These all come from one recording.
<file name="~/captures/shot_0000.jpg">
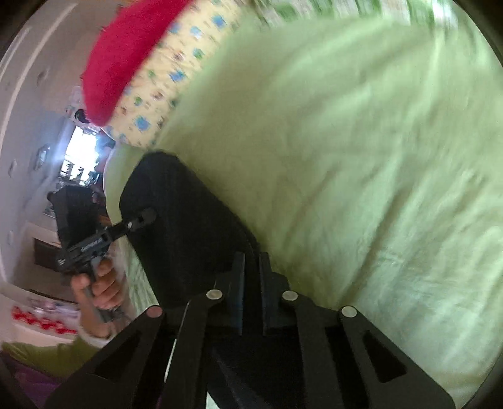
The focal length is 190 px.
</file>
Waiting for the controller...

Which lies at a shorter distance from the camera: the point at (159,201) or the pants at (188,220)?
the pants at (188,220)
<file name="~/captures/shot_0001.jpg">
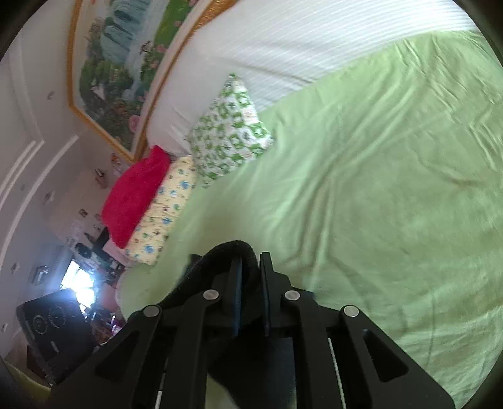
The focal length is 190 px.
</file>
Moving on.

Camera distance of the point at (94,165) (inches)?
about 81.6 in
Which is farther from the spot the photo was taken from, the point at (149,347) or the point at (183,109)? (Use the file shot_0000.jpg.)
the point at (183,109)
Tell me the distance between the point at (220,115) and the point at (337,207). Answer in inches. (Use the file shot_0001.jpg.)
about 16.9 in
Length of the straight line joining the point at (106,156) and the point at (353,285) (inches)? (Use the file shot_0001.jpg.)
about 94.1 in
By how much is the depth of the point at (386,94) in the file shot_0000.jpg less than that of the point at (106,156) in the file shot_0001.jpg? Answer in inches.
63.6 in
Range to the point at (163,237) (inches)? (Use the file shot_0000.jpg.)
about 6.4 in
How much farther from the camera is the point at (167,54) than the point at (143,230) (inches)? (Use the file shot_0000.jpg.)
about 5.1 in
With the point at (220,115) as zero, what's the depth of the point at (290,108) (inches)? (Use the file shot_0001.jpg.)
about -3.1 in
